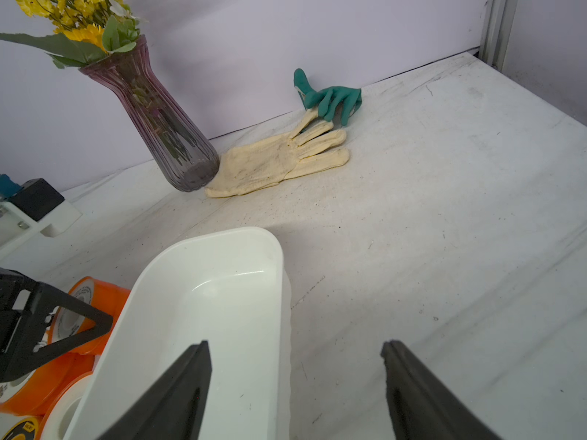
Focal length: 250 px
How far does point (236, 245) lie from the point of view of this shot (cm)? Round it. 27 cm
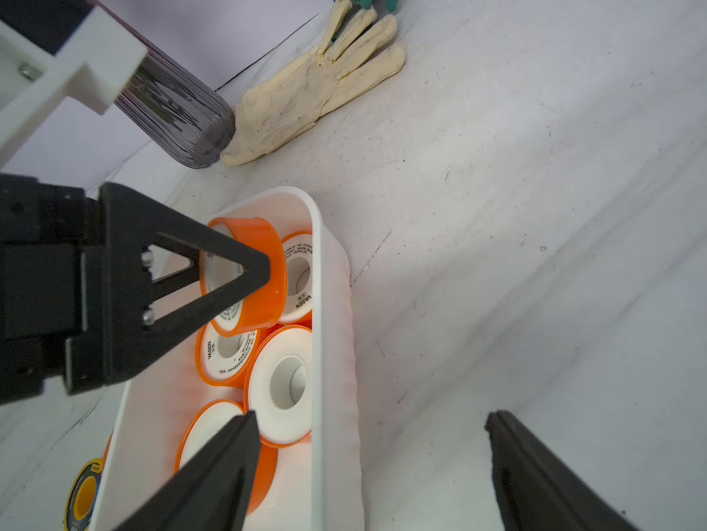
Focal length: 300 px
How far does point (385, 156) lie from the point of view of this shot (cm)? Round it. 27 cm
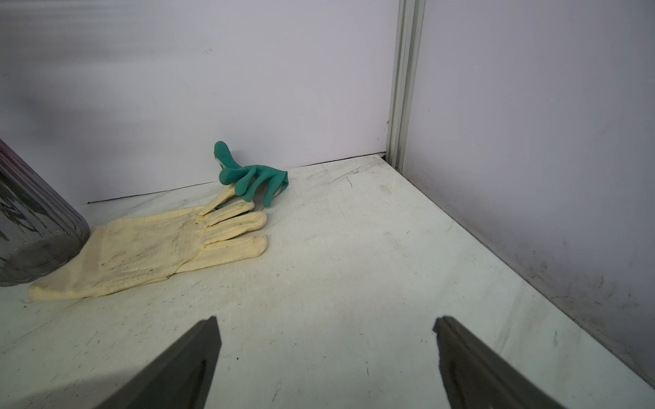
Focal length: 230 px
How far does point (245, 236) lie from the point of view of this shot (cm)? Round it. 32 cm
